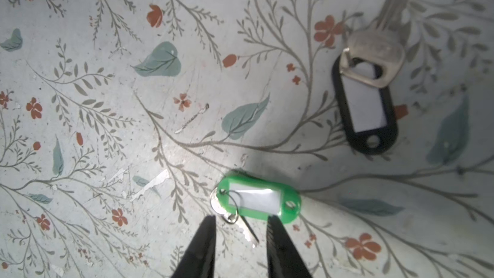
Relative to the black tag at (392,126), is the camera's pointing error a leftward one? yes
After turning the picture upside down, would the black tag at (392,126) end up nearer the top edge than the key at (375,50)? yes
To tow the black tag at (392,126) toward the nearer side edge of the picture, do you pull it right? yes
